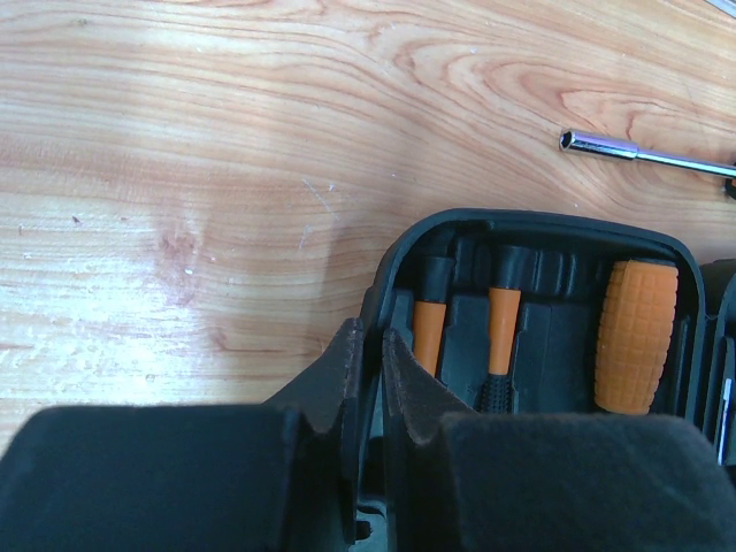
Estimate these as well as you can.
Would the thick orange handle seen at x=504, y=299 be right of centre in a horizontally flipped copy of this image?
Answer: no
If the thick orange handle were removed, would the number of items to the left of the gripper, from the camera's view, go down?
Answer: no
